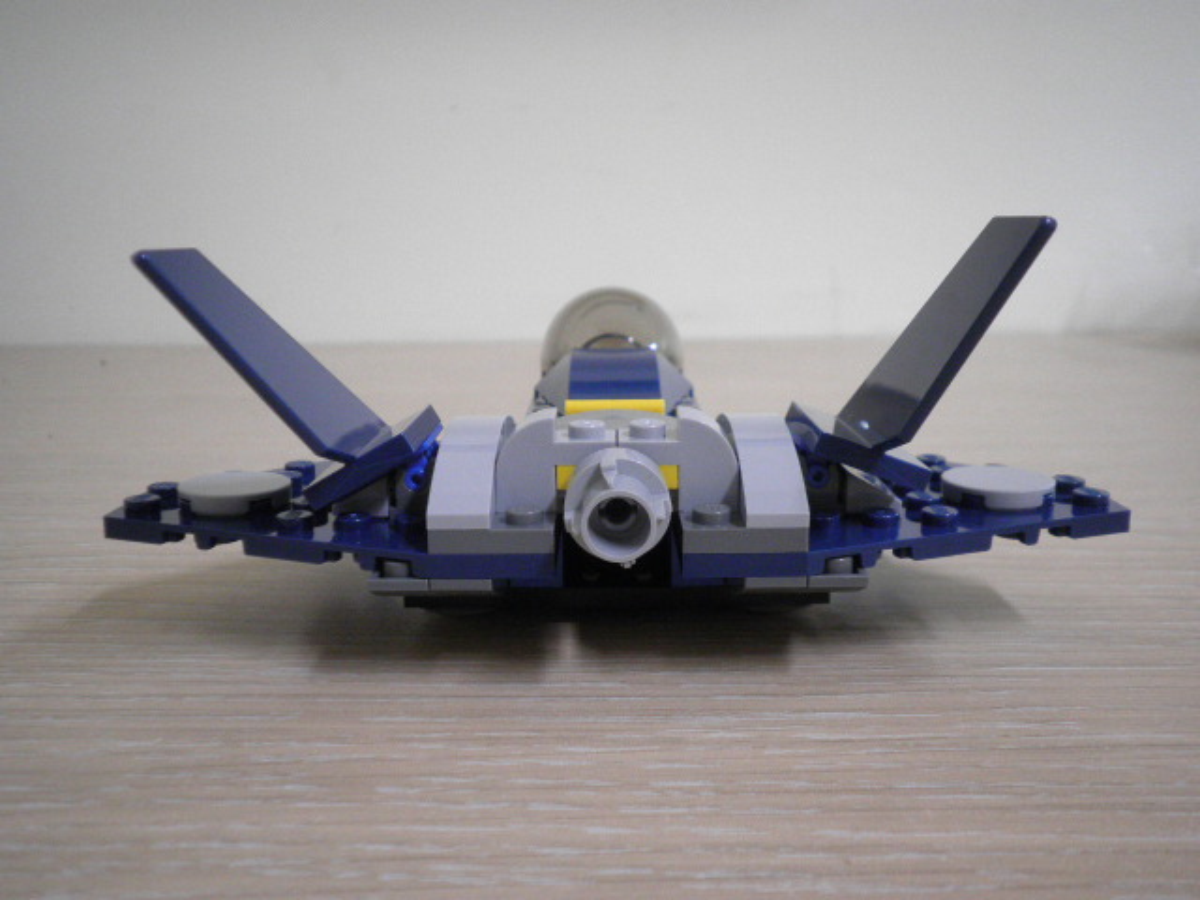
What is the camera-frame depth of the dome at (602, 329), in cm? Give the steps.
Edge pixels: (541, 347), (680, 342)
Physical size across the view ≈ 3.2 cm
Size in the image = √((680 − 541)² + (347 − 342)²) = 139 px
Focal length ≈ 1070 px
Depth = focal length × physical size / size in the image = 1070 × 3.2 / 139 = 24.6 cm
